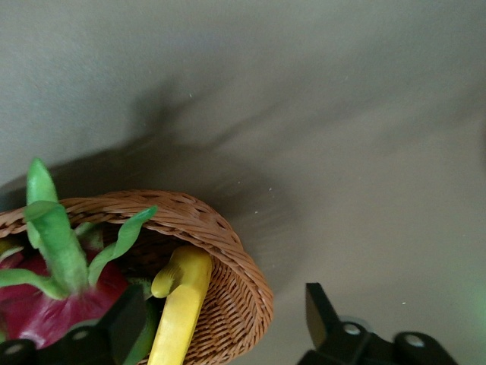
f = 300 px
Input: Say whether I should move up or down, in my camera's view, to point at the wicker basket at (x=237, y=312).
Output: down
Input: Is the gripper going to be short of the wicker basket even after moving 20cm in the direction it points? Reply YES or NO.
Output: NO
Input: The banana at (x=183, y=281) - right of the hand or not? Reply YES or NO.
Output: NO
Input: find the forward offset of the banana at (x=183, y=281) from the fingertips along the approach axis
(in centimeters)
Output: 6.3cm
